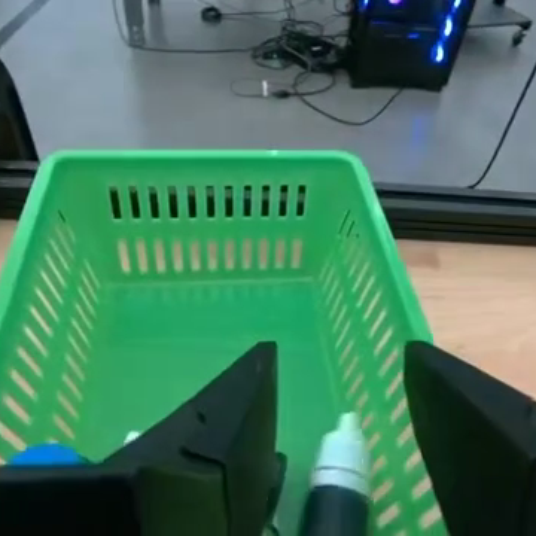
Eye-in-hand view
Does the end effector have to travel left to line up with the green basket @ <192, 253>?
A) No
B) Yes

B

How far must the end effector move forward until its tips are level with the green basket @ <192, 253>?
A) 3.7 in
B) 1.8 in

A

